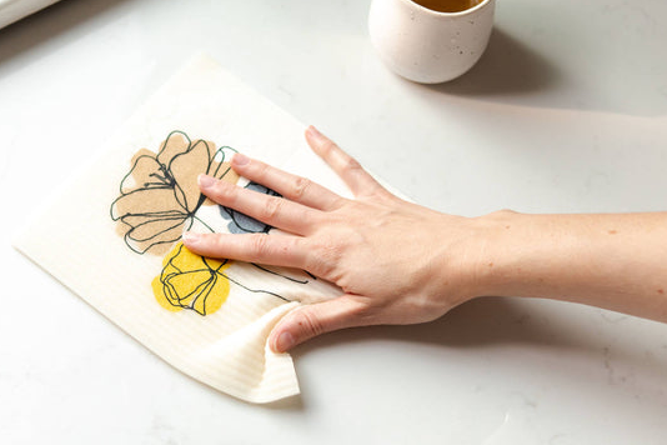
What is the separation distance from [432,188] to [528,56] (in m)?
0.18

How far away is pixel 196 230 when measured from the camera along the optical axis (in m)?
0.62

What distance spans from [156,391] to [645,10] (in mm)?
599

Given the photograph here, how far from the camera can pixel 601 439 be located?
0.60m

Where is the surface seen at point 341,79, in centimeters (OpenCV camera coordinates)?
(1, -14, 69)

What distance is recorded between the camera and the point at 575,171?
0.68 metres

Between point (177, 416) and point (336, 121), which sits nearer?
point (177, 416)

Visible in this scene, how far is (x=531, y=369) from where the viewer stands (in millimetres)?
610

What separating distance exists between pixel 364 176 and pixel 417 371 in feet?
0.56

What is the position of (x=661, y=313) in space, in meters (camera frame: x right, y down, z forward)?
(0.24, 0.07, 0.56)

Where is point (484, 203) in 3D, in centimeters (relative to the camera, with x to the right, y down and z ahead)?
(13, -2, 66)

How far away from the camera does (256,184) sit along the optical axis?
0.64m

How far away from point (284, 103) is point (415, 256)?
7.8 inches

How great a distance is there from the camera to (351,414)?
579mm

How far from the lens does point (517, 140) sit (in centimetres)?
68

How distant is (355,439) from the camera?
574 mm

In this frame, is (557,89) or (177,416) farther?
(557,89)

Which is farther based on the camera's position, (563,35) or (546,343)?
(563,35)

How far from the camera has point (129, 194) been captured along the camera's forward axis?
620 mm

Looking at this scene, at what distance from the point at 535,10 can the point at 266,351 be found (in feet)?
1.43

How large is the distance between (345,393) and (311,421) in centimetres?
3
